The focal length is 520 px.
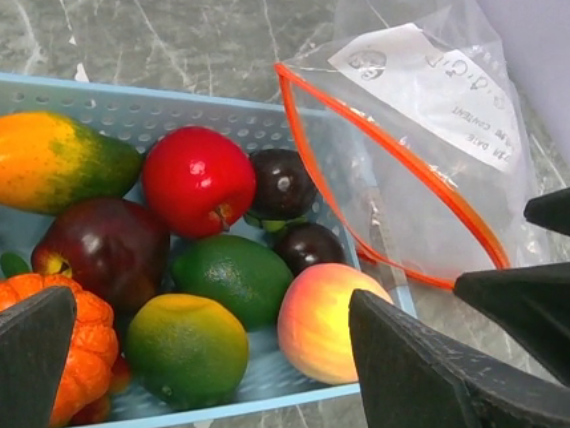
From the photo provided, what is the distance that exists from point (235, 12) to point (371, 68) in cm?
25.4

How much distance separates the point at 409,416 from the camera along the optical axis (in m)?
0.101

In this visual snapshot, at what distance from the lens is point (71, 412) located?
23.9 cm

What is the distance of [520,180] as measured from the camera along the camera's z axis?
1.122ft

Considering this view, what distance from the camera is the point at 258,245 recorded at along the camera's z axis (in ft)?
1.188

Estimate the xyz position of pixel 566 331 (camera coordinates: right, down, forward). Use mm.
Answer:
(124, 52, 240)

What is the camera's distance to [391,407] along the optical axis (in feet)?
0.368

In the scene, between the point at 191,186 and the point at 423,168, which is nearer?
the point at 423,168

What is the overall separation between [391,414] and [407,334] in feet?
0.057

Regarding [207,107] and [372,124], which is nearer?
[372,124]

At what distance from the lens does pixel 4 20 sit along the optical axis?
1.330 feet

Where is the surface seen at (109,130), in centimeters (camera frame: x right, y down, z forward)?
(-12.2, -5.8, 35.3)

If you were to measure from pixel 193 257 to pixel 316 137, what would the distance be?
0.149 meters

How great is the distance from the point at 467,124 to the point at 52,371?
0.929 feet

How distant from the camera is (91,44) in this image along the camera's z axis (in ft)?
1.433

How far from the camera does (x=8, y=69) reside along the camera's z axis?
0.388 meters

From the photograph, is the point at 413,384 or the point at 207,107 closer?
the point at 413,384

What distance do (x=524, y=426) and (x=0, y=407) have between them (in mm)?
95

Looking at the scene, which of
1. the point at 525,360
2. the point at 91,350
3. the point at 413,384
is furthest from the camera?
the point at 525,360

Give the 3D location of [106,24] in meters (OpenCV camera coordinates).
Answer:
(-0.158, -0.168, 0.454)

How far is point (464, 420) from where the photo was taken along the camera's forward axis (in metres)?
0.078

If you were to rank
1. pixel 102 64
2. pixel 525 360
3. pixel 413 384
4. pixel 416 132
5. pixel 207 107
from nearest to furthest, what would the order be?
pixel 413 384
pixel 416 132
pixel 207 107
pixel 102 64
pixel 525 360

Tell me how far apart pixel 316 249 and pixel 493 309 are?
0.147m
